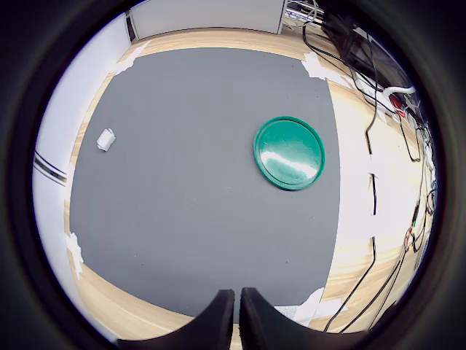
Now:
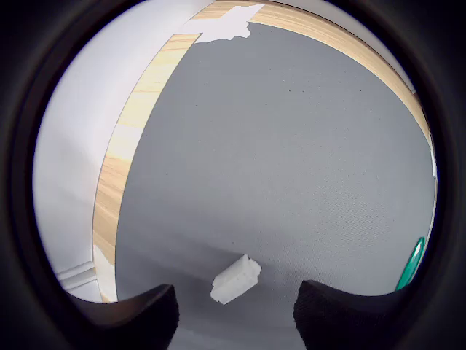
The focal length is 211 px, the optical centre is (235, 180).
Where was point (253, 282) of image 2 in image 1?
[107, 137]
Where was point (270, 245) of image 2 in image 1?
[119, 130]
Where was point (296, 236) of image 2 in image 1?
[127, 124]
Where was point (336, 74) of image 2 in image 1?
[161, 64]
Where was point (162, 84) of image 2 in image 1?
[101, 95]
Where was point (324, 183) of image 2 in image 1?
[139, 104]
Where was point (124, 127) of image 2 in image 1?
[88, 113]
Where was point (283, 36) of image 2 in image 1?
[146, 59]
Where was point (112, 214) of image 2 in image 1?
[79, 144]
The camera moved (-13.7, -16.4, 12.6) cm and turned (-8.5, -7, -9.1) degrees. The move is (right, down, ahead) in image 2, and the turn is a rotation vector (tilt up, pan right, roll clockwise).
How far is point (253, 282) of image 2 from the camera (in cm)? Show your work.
Match in image 1: (107, 137)
Lens distortion: too large to triangulate
Depth ≈ 9.1 cm
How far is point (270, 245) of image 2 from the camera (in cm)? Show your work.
Match in image 1: (119, 130)
Lens distortion: too large to triangulate
Depth ≈ 11.0 cm
